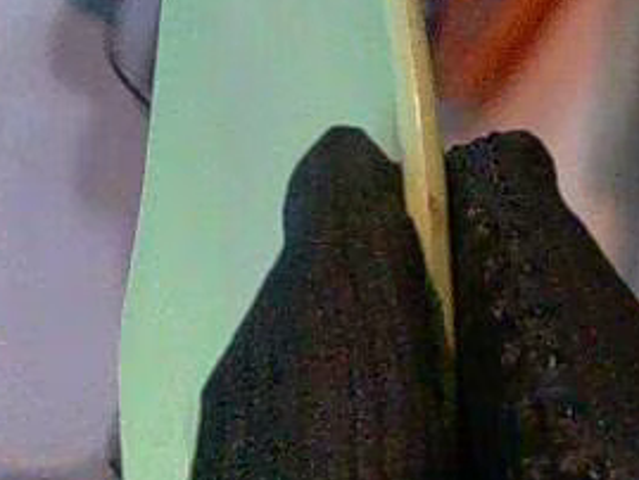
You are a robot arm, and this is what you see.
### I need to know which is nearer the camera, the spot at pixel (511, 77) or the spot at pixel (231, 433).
The spot at pixel (231, 433).

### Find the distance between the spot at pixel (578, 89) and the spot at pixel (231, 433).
0.264 metres.

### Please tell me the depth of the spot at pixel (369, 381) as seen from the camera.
0.064 metres.

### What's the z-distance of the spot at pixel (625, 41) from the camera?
0.283 metres.

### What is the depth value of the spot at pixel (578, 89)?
0.305 metres.

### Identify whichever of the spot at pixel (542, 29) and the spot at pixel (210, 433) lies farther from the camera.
The spot at pixel (542, 29).

